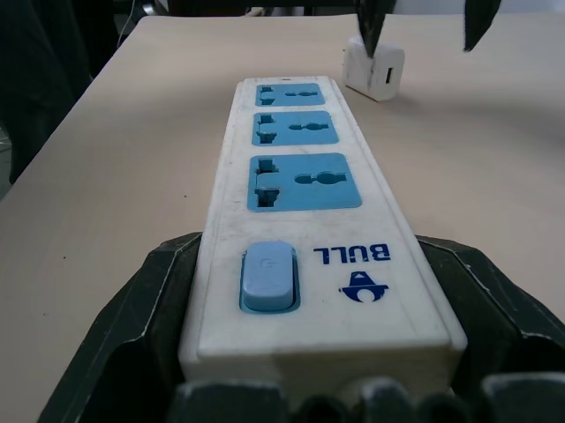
[request] Compare the depth of the point at (457, 324) and the point at (334, 95); which is closer to the camera?
1) the point at (334, 95)
2) the point at (457, 324)
[reply] 2)
[request] What's the range from the camera to the point at (403, 344)?
1) 3.6 centimetres
2) 10.0 centimetres
3) 6.0 centimetres
4) 2.2 centimetres
[reply] 3)
[request] How far is the point at (233, 288) from where the picture was taken?
1) 13.8 centimetres
2) 27.5 centimetres
3) 3.5 centimetres
4) 6.9 centimetres
[reply] 4)
[request] As seen in the photo, which lies farther from the camera: the point at (342, 226) or the point at (431, 316)?
1) the point at (342, 226)
2) the point at (431, 316)
[reply] 1)
